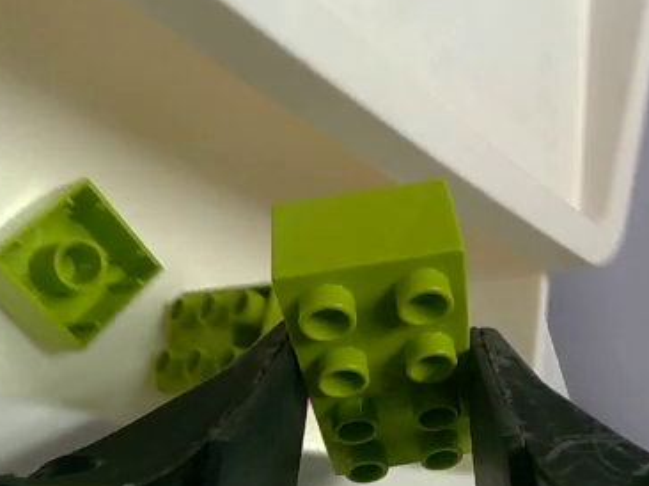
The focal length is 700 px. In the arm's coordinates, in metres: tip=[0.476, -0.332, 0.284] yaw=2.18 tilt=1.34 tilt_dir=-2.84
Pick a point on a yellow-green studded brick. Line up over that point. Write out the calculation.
Yellow-green studded brick: at (375, 302)
Spot straight below the gripper: (147, 377)
Error right in the image ≈ -0.026 m (as if seen from straight overhead; perspective puts the point's pixel right of the landing spot)
Error up in the image ≈ 0.000 m
Image right, in the arm's axes = (cos(yaw), sin(yaw)) = (cos(2.18), sin(2.18)) = (-0.572, 0.820)
Image up, in the arm's axes = (-sin(yaw), cos(yaw)) = (-0.820, -0.572)
Move = error right · image right + error up · image up = -0.026 · (-0.572, 0.820) + 0.000 · (-0.820, -0.572) = (0.015, -0.021) m
New position = tip + move = (0.476, -0.332) + (0.015, -0.021) = (0.491, -0.353) m
Length of the move = √(0.015² + (-0.021)²) = 0.026 m
Lined up before the move (within 0.02 m)? 0.026 ≥ 0.02, so no
